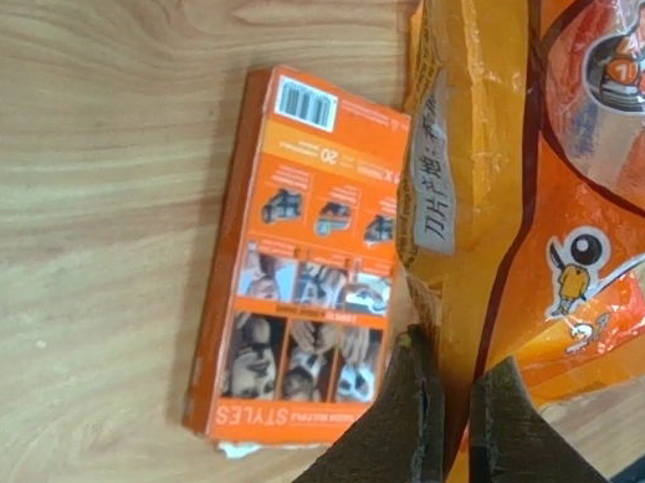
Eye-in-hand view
Is the point at (x=220, y=406) out past 62 centimetres from the camera? Reply YES or NO.
NO

Less than 80 centimetres from the camera: is that where the point at (x=174, y=311) is? Reply YES or NO.
YES

which one is more distant the point at (x=322, y=404) or the point at (x=51, y=176)
The point at (x=322, y=404)

Estimate the distance from the camera to the point at (x=210, y=102). In centimeters, please.
Around 39.5 centimetres

When you look at this photo, can you tell me which of the two, the point at (x=193, y=271) or the point at (x=502, y=55), is positioned farther away from the camera that took it?
The point at (x=193, y=271)

What distance separates the point at (x=210, y=102) from the point at (x=220, y=406) in centimeters?
Around 14.1 centimetres

